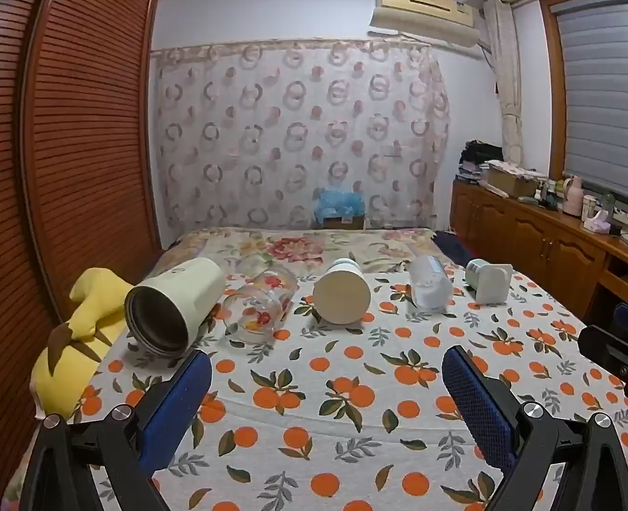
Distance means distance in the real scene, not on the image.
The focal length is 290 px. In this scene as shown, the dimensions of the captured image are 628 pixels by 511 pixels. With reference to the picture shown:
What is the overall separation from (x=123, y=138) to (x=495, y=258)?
2.211m

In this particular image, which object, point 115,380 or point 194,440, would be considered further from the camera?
point 115,380

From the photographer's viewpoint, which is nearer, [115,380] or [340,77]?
[115,380]

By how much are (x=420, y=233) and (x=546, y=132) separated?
4.390ft

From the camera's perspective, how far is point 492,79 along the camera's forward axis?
185.4cm

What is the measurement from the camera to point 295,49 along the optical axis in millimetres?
1776

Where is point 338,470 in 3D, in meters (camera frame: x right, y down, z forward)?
(0.016, 0.162, 0.173)

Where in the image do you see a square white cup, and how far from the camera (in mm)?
(489,280), 374 mm

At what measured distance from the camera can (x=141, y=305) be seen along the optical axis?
0.297 m

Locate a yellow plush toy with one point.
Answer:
(79, 339)

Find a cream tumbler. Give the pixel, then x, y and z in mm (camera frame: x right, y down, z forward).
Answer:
[173, 303], at (-140, 46, 261)

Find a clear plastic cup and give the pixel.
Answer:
[428,286]

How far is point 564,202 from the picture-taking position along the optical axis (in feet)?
4.089

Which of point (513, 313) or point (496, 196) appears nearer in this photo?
point (513, 313)

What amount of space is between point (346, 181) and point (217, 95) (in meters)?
1.228

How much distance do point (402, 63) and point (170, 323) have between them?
235.5 centimetres

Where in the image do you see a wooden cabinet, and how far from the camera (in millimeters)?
[538,237], 1262 millimeters

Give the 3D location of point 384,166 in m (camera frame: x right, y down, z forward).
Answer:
(0.545, -0.698, 2.142)

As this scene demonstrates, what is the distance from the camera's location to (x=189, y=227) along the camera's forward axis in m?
2.221

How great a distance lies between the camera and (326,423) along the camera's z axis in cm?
21.8

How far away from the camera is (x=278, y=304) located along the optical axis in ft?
1.049

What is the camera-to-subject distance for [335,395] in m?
0.247

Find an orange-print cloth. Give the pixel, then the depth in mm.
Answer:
(328, 442), 199 mm
